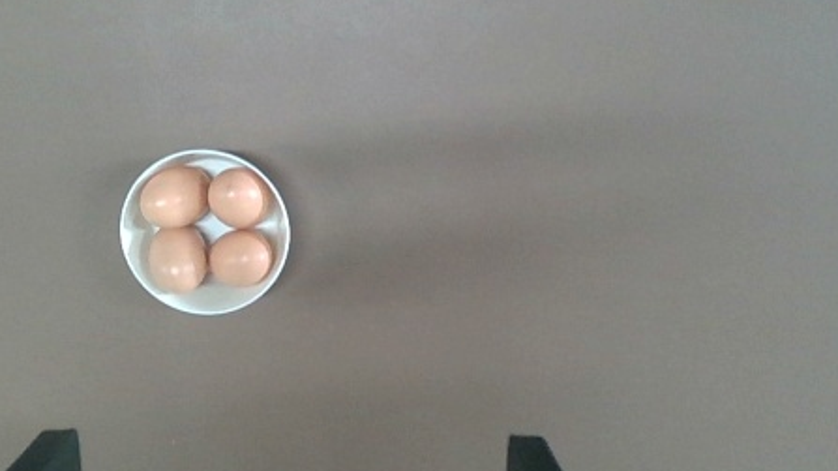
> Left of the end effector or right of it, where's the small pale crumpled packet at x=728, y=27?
I can't tell, because I don't see any small pale crumpled packet.
